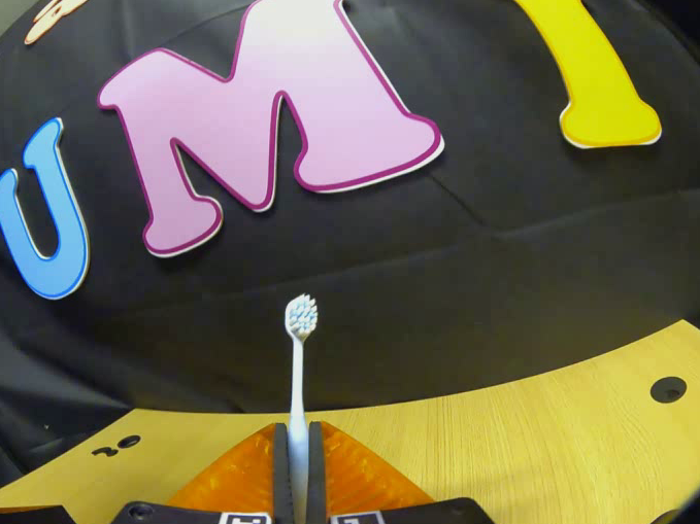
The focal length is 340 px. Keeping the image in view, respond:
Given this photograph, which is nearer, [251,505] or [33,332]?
[251,505]

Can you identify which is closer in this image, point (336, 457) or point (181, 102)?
point (336, 457)

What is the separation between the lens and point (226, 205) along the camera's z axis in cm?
34.5

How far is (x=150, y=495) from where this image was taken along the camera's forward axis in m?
0.281

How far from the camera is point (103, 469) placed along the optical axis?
0.339 metres

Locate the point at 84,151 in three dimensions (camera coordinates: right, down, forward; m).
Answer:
(-0.359, -0.185, 0.328)

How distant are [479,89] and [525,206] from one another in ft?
0.478

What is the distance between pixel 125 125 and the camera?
1.032 feet

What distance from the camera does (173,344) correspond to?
0.443 metres

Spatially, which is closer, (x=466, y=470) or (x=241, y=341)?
(x=466, y=470)

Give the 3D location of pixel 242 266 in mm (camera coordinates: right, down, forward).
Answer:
(-125, 5, 373)

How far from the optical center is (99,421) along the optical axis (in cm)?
55.0

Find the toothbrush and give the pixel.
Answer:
[299, 381]

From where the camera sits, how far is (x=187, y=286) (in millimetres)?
392

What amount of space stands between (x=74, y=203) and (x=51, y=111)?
19.4cm

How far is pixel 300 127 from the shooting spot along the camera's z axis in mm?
310

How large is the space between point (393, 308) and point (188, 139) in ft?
1.054

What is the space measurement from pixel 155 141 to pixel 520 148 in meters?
0.409
